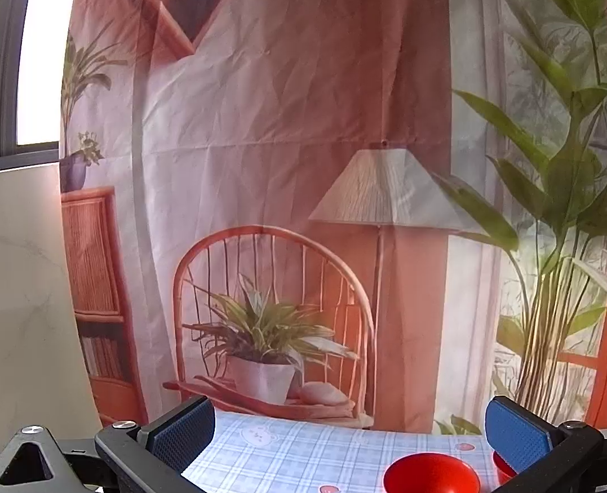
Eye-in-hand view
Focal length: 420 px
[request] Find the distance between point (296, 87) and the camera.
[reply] Maybe 65 centimetres.
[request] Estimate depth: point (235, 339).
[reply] Point (235, 339) sits about 77 centimetres away.
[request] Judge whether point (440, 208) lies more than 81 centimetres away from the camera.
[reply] no
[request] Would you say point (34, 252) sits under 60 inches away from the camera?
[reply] yes
